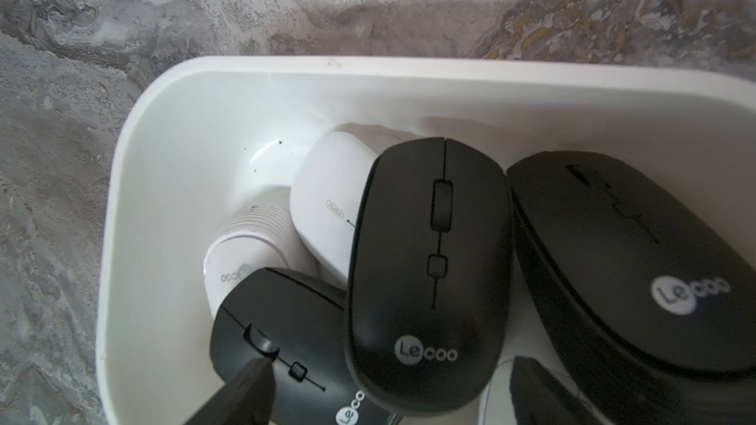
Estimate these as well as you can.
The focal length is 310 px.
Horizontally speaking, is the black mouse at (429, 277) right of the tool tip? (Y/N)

Y

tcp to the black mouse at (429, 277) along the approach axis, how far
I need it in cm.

1.6 cm

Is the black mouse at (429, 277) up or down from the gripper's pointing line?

up

